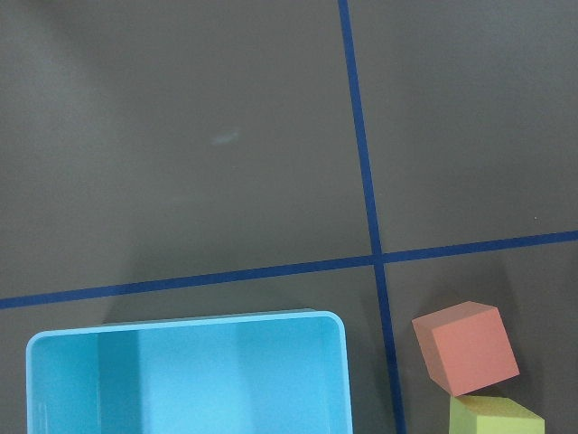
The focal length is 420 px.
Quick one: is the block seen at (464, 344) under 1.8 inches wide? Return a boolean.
False
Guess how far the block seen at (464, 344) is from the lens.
I'd say 36.5 centimeters.
